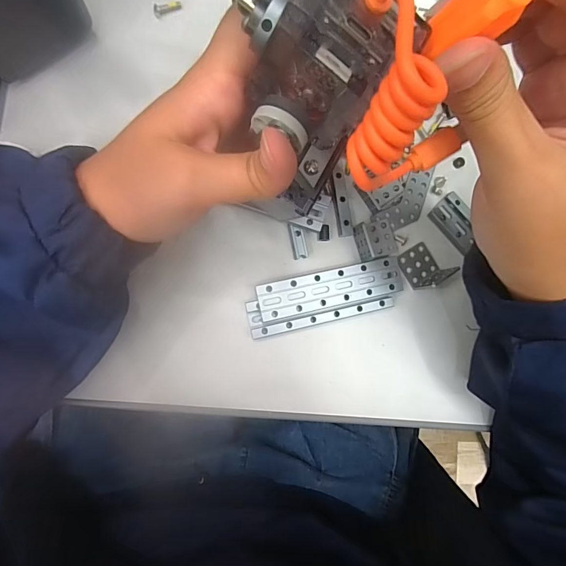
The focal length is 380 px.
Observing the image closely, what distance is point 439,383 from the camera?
0.871 feet

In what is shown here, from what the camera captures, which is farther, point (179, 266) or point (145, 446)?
point (145, 446)

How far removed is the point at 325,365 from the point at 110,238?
0.499 feet

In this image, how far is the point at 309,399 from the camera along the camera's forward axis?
247 mm

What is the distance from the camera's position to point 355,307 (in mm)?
250

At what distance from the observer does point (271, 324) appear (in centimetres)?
24.0

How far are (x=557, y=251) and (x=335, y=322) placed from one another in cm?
13.5

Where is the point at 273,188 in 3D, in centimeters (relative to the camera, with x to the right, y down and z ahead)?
(-0.4, -3.8, 15.3)

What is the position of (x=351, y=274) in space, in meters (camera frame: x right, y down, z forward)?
(0.044, -0.006, 0.250)

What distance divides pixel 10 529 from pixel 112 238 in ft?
0.724

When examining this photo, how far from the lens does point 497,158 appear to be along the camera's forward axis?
12.7cm

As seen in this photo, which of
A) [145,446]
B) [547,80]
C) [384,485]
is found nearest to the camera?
[547,80]

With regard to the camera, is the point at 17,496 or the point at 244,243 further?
the point at 17,496

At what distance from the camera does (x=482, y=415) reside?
0.266 m

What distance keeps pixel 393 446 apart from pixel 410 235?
0.256 m

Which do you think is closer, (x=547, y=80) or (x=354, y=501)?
(x=547, y=80)

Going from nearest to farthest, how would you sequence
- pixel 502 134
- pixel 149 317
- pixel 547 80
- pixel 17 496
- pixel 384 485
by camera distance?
pixel 502 134 < pixel 547 80 < pixel 149 317 < pixel 17 496 < pixel 384 485

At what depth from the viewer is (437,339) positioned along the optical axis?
0.266 meters

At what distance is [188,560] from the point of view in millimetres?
257

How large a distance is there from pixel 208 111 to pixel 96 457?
0.340 metres

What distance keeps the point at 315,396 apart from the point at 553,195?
0.173 m

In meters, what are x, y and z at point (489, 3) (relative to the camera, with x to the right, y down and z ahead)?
(0.054, -0.074, 0.101)

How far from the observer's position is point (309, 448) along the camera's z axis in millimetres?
396
